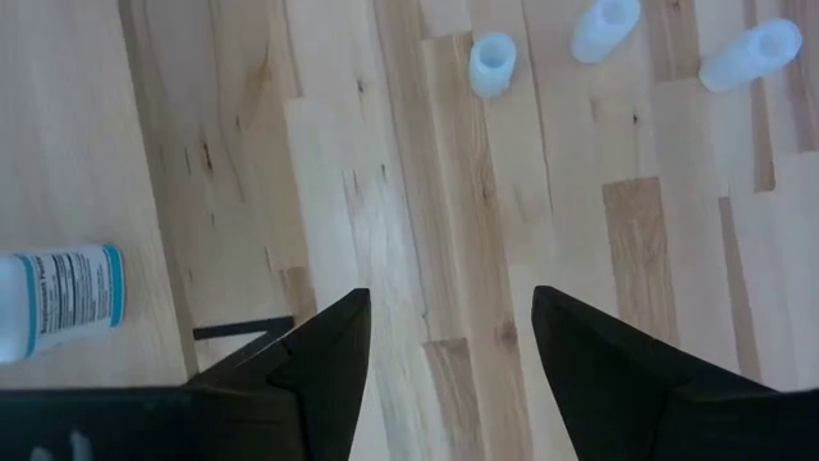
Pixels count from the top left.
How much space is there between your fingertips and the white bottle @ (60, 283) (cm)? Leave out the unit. 20.5
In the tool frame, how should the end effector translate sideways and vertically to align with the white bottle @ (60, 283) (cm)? 18.3 to the left / 3.6 down
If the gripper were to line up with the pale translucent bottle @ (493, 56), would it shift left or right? right
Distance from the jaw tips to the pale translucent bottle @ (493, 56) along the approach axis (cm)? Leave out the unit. 22.8
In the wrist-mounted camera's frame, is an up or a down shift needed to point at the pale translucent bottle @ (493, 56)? up
